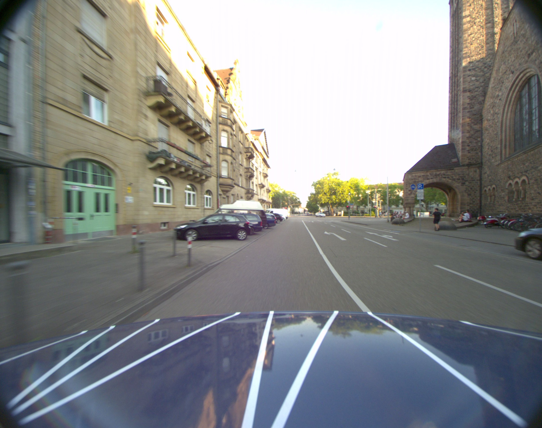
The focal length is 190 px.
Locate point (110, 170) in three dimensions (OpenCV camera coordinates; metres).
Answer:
(-8.10, -2.29, 9.54)

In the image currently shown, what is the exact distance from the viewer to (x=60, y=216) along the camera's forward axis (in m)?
7.50

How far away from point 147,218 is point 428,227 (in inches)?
916

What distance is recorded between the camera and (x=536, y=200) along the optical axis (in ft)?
44.3

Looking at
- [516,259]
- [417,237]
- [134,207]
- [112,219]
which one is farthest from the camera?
[417,237]

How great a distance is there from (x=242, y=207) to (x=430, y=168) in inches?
1005

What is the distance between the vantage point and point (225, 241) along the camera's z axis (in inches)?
418

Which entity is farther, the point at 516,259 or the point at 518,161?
the point at 518,161

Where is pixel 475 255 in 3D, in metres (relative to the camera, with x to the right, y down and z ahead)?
(7.35, 1.41, 6.88)

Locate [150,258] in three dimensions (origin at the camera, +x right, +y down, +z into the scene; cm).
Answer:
(-412, 143, 643)

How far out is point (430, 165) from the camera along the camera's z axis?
990 inches

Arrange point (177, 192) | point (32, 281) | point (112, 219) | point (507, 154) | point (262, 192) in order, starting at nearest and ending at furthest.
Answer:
point (32, 281) < point (112, 219) < point (177, 192) < point (507, 154) < point (262, 192)

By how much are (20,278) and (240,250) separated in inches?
239

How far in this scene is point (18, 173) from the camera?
636 centimetres

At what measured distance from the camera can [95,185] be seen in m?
9.01

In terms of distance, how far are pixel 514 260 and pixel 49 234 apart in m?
16.2

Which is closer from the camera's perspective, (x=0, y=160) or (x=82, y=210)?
(x=0, y=160)

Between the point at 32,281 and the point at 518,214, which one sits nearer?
the point at 32,281

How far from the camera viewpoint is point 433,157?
1014 inches

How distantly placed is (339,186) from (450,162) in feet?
178

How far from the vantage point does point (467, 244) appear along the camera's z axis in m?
9.10

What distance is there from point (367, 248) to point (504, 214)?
15200mm

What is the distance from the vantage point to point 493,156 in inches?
764
